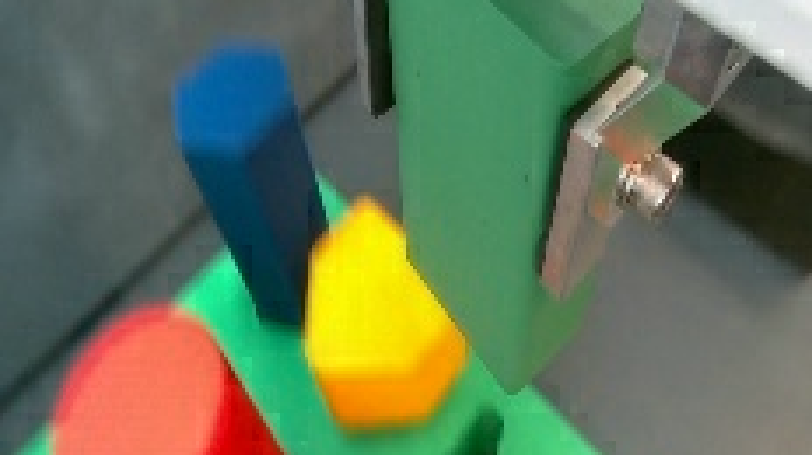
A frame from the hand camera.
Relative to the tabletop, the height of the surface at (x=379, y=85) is 18 centimeters.
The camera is 29 centimeters above the tabletop.
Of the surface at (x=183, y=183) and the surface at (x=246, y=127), the surface at (x=246, y=127) is higher.
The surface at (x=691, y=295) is 0 centimeters above the tabletop.
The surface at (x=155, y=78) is 6 centimeters above the tabletop.
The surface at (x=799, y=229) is 2 centimeters above the tabletop.
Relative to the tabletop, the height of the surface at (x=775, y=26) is 25 centimeters.
